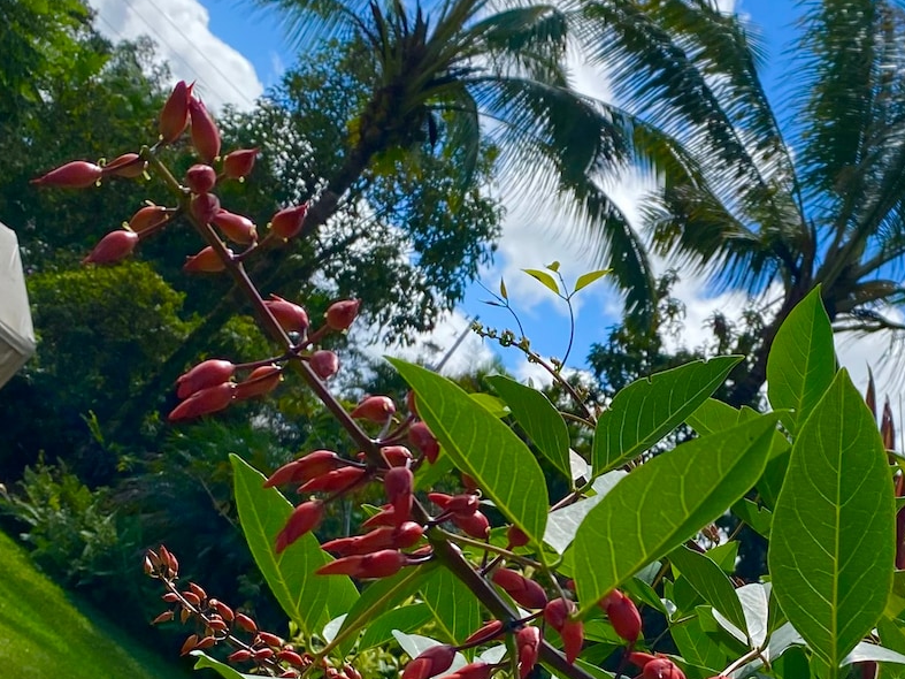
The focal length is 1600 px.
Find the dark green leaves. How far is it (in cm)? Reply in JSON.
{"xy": [834, 526], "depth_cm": 61.8}
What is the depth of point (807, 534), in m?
0.623
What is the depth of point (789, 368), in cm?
83.9
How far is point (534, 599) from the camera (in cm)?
66.0
